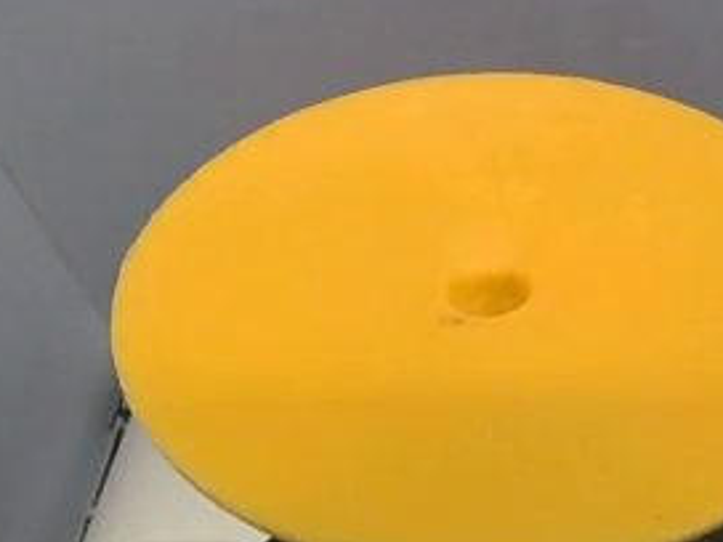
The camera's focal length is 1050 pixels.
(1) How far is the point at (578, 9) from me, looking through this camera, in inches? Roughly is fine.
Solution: 23 in.
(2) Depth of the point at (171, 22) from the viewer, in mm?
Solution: Its depth is about 628 mm.
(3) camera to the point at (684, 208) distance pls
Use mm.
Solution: 108 mm or so.
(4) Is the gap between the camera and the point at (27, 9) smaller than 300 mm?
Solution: No.
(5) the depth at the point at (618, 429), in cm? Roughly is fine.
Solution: About 9 cm from the camera.
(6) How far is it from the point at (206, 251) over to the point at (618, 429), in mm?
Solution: That's roughly 46 mm.
